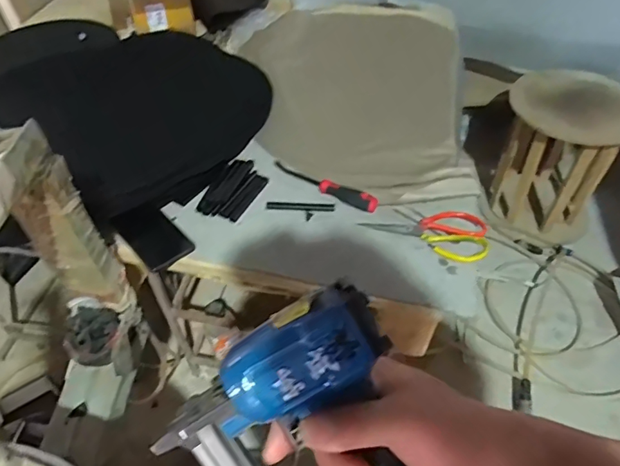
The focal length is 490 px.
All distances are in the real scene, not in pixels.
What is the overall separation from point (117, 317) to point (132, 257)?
0.09m

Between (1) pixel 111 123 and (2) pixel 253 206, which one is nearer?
(2) pixel 253 206

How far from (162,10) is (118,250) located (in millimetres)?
642

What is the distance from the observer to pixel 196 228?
790 millimetres

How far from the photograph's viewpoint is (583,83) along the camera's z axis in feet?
3.76

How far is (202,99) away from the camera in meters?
1.15

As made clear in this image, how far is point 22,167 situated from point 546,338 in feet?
3.72

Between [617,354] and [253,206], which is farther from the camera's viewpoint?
[617,354]

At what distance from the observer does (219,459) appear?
0.902ft

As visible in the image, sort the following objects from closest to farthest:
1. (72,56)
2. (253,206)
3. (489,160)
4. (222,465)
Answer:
(222,465) < (253,206) < (72,56) < (489,160)

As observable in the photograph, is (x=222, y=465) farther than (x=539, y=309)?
No

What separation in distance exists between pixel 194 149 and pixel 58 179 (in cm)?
64.9

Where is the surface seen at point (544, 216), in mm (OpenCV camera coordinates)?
(675, -47, 1414)

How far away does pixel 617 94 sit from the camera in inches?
44.83

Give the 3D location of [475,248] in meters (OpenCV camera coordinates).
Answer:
(0.253, 0.023, 0.750)

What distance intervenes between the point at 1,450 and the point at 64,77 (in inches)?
32.83

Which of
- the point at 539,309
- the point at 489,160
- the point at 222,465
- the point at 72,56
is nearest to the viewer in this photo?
the point at 222,465

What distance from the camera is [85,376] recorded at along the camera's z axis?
2.340 feet

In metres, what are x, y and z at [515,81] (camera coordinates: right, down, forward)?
(0.570, -0.420, 1.360)

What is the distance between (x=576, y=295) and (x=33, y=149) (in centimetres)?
124.5

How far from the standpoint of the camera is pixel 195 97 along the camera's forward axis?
3.775ft

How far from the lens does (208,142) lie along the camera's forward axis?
46.49 inches

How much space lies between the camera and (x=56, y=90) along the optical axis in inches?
42.08
